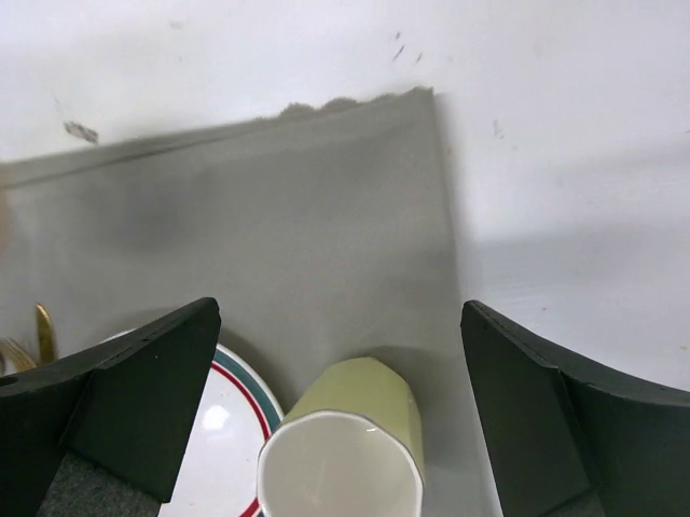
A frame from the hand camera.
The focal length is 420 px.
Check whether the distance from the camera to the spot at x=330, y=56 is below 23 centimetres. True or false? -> False
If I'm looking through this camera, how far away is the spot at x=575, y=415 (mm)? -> Seen from the camera, the spot at x=575, y=415 lies at a depth of 69 millimetres.
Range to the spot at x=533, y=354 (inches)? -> In camera coordinates, the spot at x=533, y=354 has a depth of 3.6 inches.
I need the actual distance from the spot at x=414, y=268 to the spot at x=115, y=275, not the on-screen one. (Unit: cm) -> The 3D distance between the spot at x=414, y=268 and the spot at x=115, y=275 comes to 23.5 centimetres.
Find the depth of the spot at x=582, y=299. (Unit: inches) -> The z-distance from the camera to the spot at x=582, y=299 is 11.2 inches.
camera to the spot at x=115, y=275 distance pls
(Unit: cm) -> Looking through the camera, the spot at x=115, y=275 is about 33.4 centimetres away.
